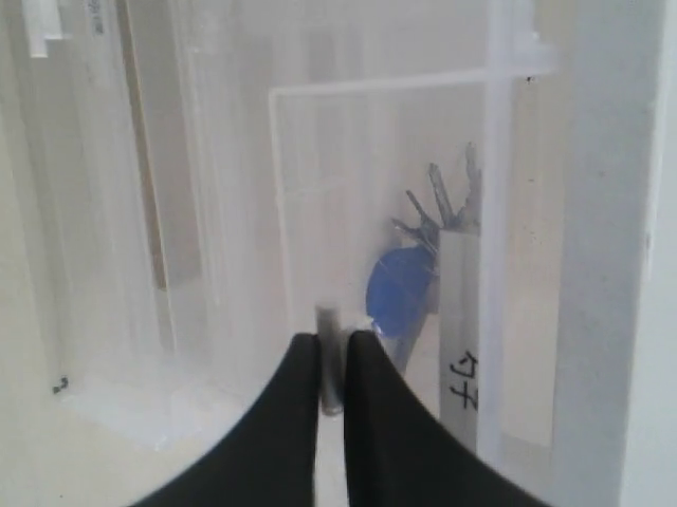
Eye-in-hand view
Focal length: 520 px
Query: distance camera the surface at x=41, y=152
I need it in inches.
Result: 9.0 in
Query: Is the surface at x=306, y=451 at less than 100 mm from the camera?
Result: yep
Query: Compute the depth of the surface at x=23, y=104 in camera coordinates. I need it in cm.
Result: 22.1 cm
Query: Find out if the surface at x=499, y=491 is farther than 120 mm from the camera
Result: nope
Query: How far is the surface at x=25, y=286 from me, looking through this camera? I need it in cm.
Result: 22.8 cm
